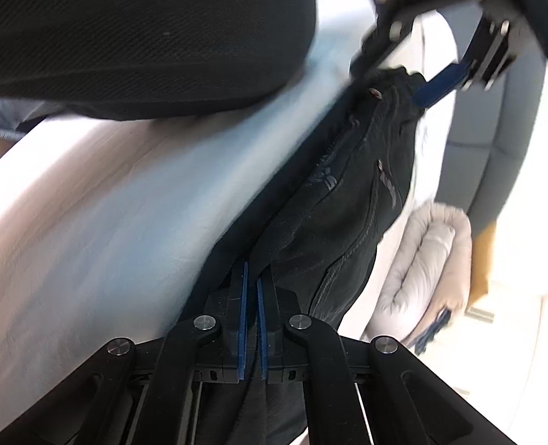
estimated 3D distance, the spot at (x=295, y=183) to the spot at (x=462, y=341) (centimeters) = 326.9
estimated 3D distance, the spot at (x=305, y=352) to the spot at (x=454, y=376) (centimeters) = 316.7
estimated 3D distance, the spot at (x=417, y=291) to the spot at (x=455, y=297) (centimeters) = 22.0
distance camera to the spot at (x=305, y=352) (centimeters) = 7.2
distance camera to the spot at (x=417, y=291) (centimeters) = 111.1
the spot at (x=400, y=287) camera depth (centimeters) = 114.9
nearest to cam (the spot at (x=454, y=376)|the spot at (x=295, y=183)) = spot at (x=295, y=183)
